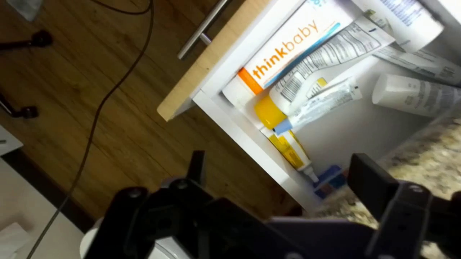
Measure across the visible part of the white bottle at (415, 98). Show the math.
Actual size ≈ 3.7 cm
Opposite edges: (412, 113), (420, 79)
Size in pixels = √((420 − 412)² + (113 − 79)²) = 35 px
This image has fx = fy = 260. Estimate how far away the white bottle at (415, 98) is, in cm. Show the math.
Distance from the camera = focal length × actual size / size in pixels = 260 × 3.7 / 35 = 27.5 cm
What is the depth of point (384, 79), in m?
0.295
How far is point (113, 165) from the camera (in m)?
1.383
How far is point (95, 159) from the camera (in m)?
1.397
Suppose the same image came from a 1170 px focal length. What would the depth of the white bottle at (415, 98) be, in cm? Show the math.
Distance from the camera = focal length × actual size / size in pixels = 1170 × 3.7 / 35 = 123.7 cm
